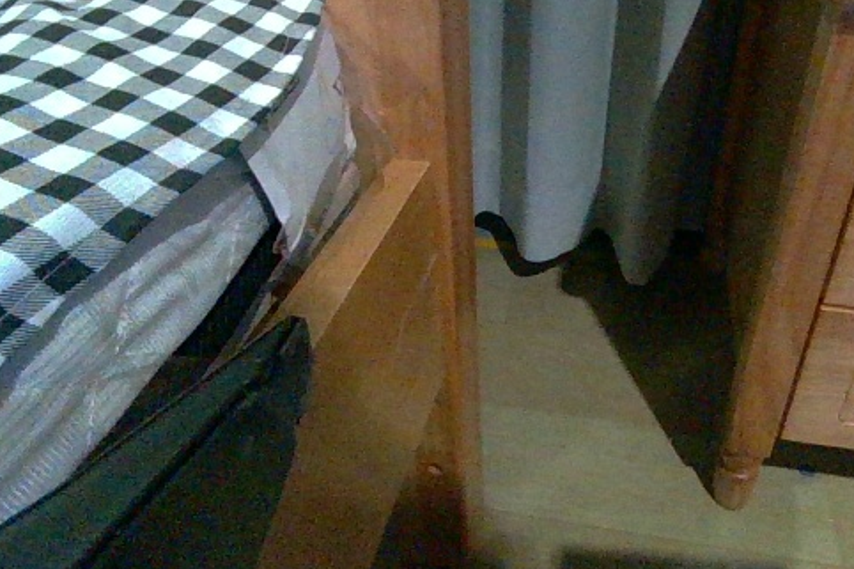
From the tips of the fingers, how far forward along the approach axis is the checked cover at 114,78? 0.153 metres
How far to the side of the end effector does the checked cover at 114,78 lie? left 0.150 metres
